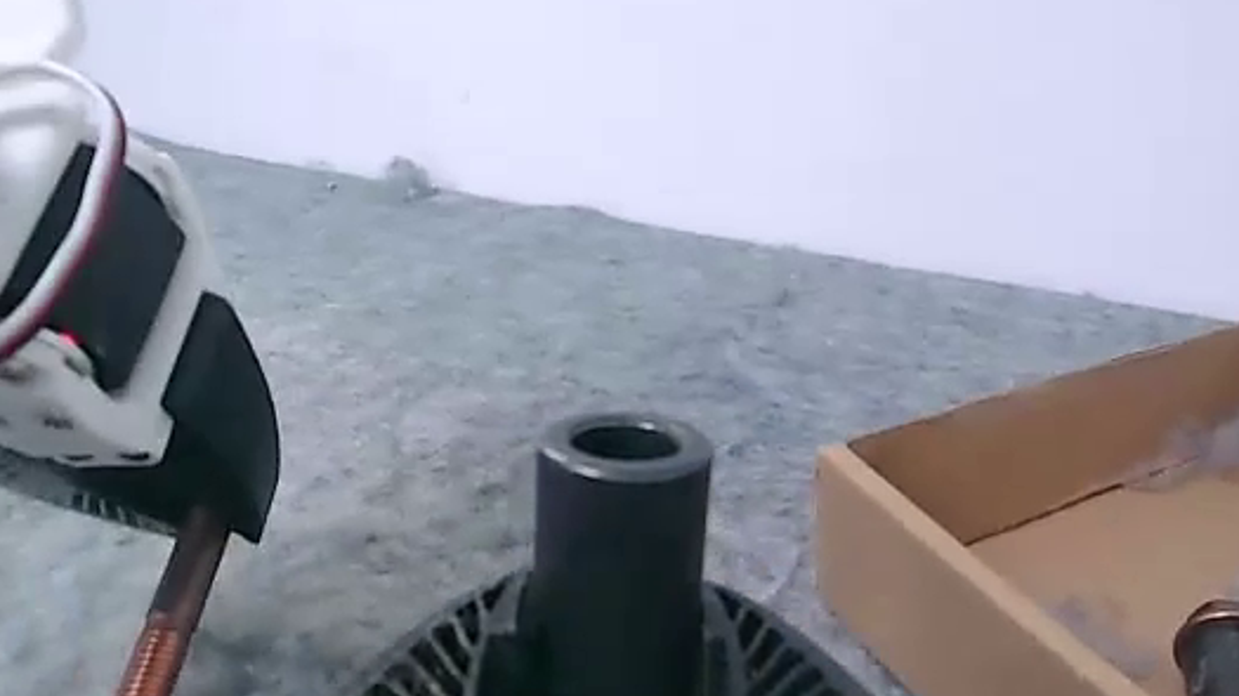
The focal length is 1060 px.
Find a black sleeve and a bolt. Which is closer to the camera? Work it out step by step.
Black sleeve: pixel (617, 581), depth ≈ 11.2 cm
Bolt: pixel (159, 647), depth ≈ 20.1 cm
Comparison: 11.2 < 20.1
Answer: black sleeve
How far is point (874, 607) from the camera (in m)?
0.229
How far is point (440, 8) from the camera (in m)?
0.474
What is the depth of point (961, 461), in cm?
26.0
